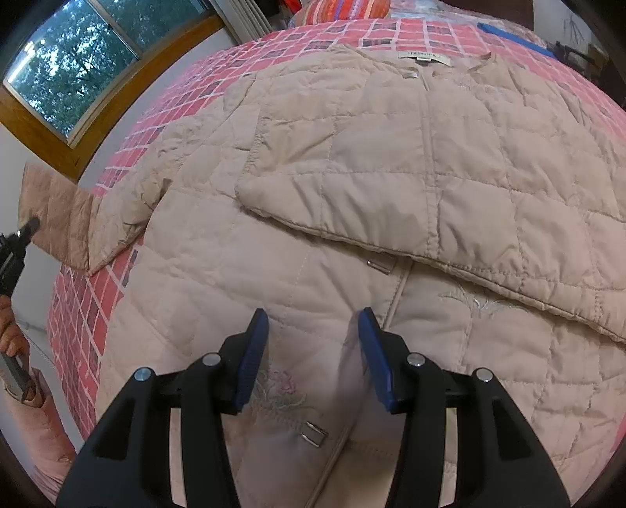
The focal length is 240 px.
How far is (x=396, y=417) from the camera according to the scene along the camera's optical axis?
0.099 meters

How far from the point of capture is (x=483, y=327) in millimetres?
101

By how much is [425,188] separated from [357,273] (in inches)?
2.66

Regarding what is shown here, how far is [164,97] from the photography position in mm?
479

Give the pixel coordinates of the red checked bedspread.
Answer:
[90,297]

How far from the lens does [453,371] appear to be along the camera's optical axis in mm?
99

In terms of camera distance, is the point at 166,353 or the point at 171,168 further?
the point at 171,168

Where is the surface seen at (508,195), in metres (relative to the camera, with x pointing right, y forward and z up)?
(0.128, 0.117, 0.041)

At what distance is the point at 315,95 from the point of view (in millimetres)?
200

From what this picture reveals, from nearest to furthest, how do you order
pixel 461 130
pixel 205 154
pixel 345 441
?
pixel 345 441
pixel 461 130
pixel 205 154

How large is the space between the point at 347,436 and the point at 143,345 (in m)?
0.183

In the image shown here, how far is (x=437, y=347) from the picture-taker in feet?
0.350

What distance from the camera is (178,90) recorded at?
44.1cm

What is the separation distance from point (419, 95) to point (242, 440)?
12.06 inches

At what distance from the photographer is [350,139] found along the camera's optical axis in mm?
165

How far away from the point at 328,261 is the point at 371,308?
38 millimetres

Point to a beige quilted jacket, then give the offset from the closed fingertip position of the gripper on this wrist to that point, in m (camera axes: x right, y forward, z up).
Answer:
[391,164], offset (0.050, 0.017, 0.098)

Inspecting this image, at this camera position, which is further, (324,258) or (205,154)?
(205,154)

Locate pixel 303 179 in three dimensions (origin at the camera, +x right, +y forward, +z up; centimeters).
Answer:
(-0.8, 16.6, 5.5)
